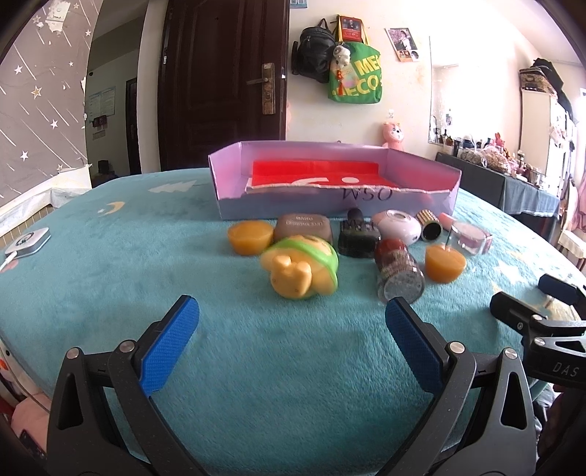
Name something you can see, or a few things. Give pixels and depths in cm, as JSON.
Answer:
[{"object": "cluttered box", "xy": [329, 204], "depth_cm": 22.7}]

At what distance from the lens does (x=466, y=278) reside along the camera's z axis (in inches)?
5.59

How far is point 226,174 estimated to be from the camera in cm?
27.3

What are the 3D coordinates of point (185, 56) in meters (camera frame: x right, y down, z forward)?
(-0.588, -0.989, 0.869)

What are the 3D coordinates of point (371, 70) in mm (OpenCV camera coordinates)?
(440, -892, 944)

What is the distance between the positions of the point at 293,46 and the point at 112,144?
12.254 feet

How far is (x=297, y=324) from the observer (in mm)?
115

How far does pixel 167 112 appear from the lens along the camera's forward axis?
1.054 m

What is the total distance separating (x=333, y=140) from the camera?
1287 mm

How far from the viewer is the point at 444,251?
0.148 metres

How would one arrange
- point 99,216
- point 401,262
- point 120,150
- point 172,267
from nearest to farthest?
point 401,262 → point 172,267 → point 99,216 → point 120,150

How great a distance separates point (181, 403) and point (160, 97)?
1506 mm

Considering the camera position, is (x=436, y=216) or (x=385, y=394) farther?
(x=436, y=216)

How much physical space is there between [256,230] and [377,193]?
0.131 m

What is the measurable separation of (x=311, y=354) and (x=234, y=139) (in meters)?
1.109

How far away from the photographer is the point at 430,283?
14.1cm

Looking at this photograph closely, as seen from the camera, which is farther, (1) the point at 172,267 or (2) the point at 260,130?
(2) the point at 260,130

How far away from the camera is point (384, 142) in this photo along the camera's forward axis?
1.281 metres
